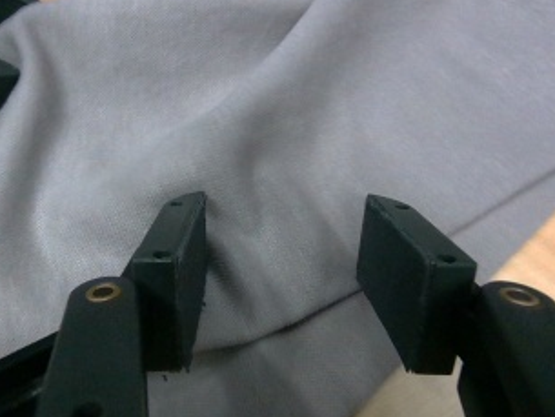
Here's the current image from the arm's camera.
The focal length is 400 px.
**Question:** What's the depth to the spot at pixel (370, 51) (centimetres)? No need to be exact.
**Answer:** About 14 cm

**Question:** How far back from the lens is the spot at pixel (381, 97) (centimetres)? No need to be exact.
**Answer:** About 14 cm

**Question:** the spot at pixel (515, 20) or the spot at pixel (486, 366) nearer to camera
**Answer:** The spot at pixel (486, 366)

